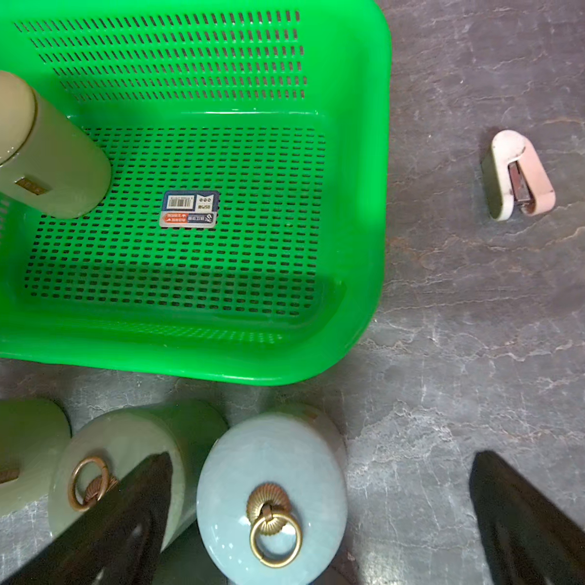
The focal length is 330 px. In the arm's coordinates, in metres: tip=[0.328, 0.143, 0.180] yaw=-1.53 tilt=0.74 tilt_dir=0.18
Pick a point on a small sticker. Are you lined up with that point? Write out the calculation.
Small sticker: pixel (189, 208)
Where the gripper would land if lowered straight down: (344, 419)
Gap right in the image: about -0.142 m
Gap up in the image: about 0.173 m
Image right, in the arm's axes = (cos(yaw), sin(yaw)) = (cos(-1.53), sin(-1.53)) = (0.041, -0.999)
Image up, in the arm's axes = (-sin(yaw), cos(yaw)) = (0.999, 0.041)
Move = gap right * image right + gap up * image up = -0.142 * (0.041, -0.999) + 0.173 * (0.999, 0.041) = (0.167, 0.149) m
Target = tip + move = (0.328, 0.143) + (0.167, 0.149) = (0.495, 0.292) m
Distance to move = sqrt(0.167^2 + 0.149^2) = 0.224 m
Lined up (within 0.02 m)? 0.224 >= 0.02, so no
